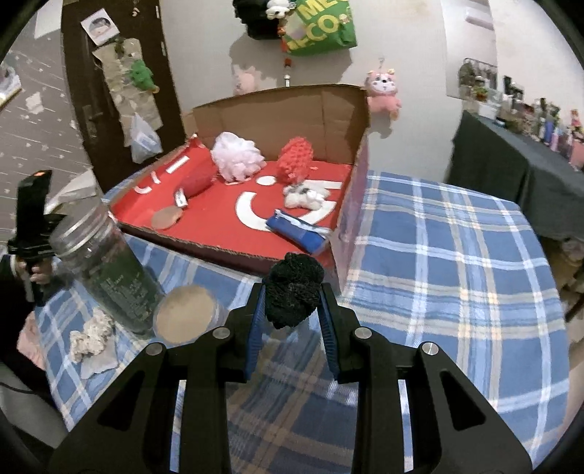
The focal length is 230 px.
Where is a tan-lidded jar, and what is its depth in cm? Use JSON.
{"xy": [186, 317], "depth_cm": 9.9}
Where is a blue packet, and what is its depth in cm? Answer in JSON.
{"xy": [298, 230], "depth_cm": 23.2}
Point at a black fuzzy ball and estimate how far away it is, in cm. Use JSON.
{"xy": [294, 292], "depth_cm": 10.9}
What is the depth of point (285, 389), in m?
0.128
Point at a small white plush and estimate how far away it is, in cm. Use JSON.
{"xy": [305, 195], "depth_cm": 28.2}
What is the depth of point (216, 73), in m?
1.137
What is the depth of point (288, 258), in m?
0.119
